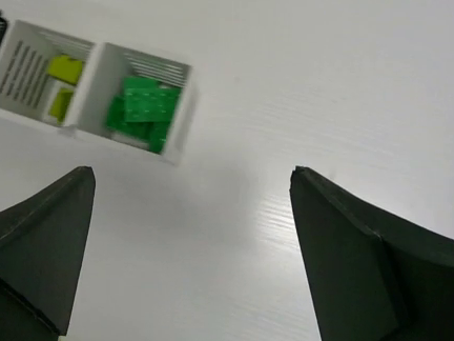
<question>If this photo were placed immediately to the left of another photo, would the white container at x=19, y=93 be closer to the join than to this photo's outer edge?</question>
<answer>no</answer>
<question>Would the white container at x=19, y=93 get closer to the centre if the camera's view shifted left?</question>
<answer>yes</answer>
